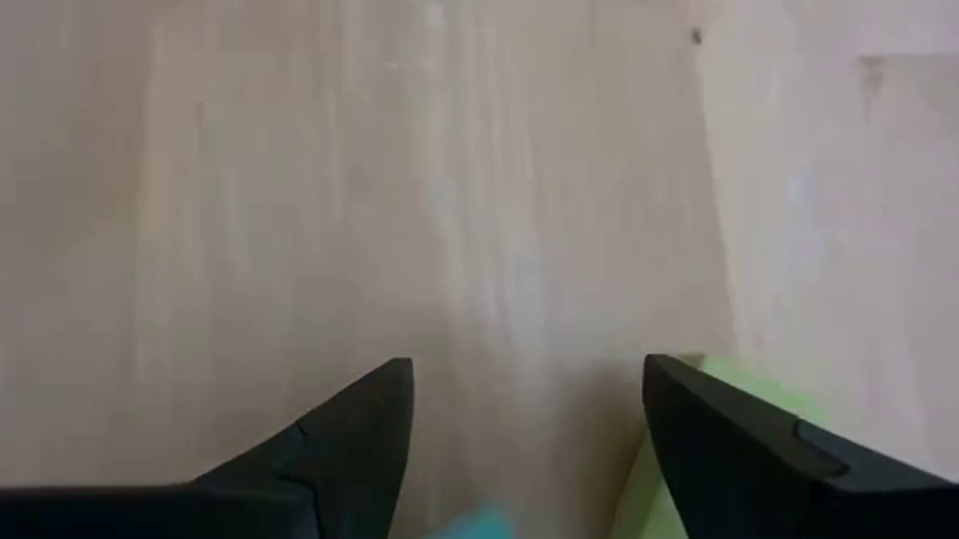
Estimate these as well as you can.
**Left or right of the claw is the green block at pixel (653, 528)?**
right

